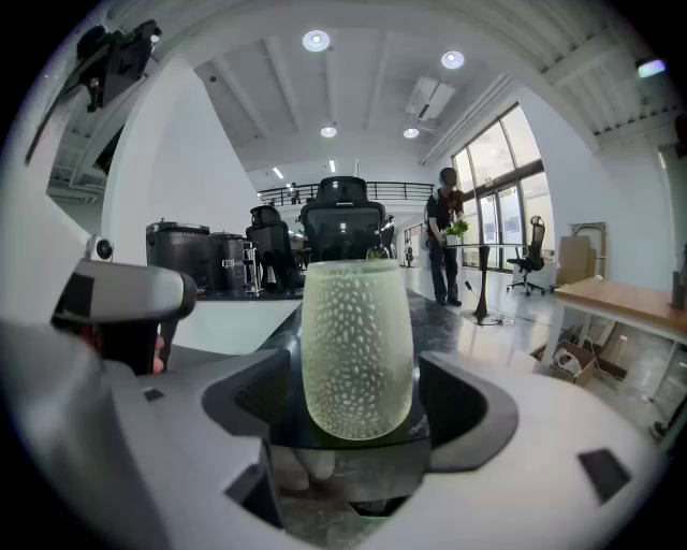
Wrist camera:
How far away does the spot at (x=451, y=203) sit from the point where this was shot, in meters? 1.511 m, roughly.
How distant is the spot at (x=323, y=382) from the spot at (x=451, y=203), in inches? Roughly 79.4 in in a straight line.
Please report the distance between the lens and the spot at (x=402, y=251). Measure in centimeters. Maybe 626.4 cm.
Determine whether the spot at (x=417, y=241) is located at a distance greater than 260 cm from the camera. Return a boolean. True
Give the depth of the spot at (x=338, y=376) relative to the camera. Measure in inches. It's 2.7 in away.
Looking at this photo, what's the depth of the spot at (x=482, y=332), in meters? I'd estimate 0.180 m.
